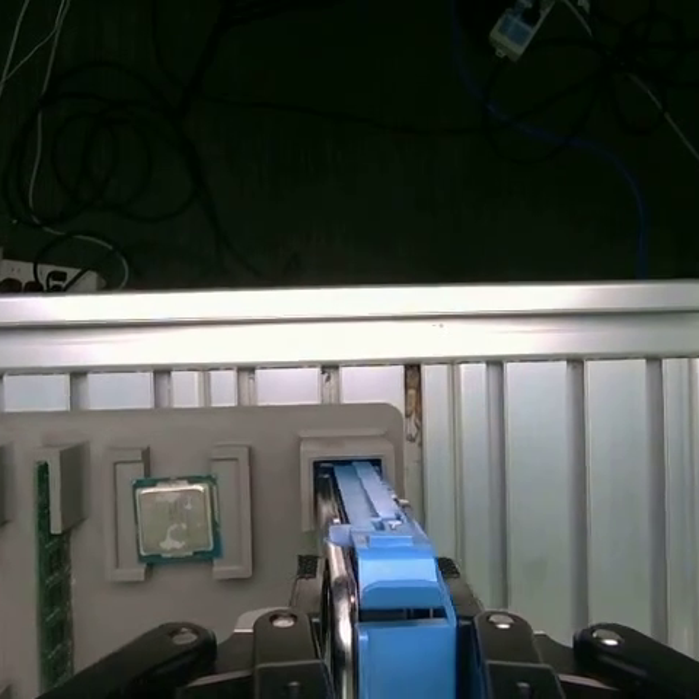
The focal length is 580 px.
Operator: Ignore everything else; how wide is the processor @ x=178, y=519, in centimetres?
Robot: About 3.6 cm.
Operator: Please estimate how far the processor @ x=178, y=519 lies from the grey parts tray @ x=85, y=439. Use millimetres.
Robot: Close to 57 mm.
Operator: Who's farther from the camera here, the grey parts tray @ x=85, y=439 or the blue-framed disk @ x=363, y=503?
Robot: That would be the grey parts tray.
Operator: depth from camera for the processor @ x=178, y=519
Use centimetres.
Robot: I'd say 25.2 cm.
